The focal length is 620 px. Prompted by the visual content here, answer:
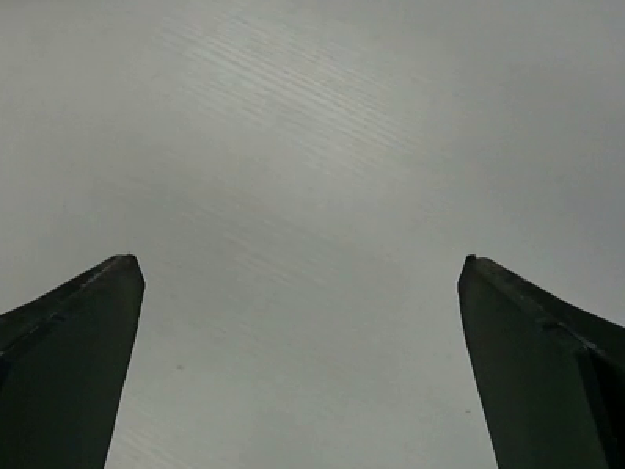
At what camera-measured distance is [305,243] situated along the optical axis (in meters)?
0.343

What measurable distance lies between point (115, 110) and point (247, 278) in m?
0.130

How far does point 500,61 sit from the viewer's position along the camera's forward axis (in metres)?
0.339

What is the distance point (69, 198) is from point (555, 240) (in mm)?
275

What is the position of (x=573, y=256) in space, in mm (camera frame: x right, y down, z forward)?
(135, 11, 325)

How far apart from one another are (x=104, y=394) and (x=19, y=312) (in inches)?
1.16

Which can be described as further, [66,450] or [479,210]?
[479,210]

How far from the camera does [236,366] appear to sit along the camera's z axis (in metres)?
0.342

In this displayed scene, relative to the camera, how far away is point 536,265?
1.074 feet

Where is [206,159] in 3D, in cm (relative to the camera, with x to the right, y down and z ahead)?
(-6.1, -4.4, 35.5)

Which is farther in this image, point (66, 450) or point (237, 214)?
point (237, 214)

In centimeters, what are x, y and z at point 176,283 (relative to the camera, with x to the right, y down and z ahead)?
(-7.7, 2.7, 35.0)

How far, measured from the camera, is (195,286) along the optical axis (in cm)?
34.9

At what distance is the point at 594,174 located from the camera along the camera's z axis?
327mm

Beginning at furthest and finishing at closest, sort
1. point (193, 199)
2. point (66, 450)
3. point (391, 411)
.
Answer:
point (193, 199) → point (391, 411) → point (66, 450)

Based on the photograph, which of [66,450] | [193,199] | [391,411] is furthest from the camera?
[193,199]

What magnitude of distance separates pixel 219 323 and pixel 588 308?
7.64 inches

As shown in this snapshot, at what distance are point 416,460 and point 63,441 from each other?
0.831 feet

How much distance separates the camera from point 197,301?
34.8 cm

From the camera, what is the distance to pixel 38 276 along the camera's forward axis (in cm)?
36.1

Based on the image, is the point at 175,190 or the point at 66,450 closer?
the point at 66,450

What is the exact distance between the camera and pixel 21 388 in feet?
0.294

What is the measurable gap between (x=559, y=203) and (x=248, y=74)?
0.612 feet
